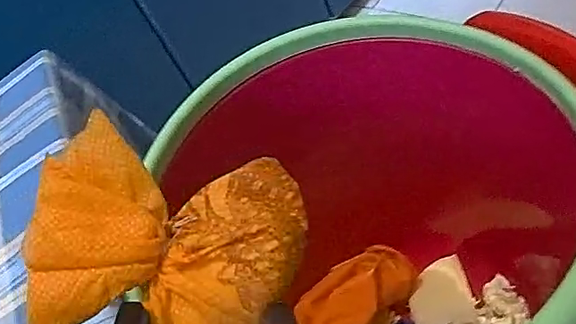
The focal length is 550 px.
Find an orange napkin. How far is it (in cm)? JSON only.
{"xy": [212, 266], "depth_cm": 12.1}
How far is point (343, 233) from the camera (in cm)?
42.0
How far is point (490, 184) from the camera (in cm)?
32.9
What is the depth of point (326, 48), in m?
0.325
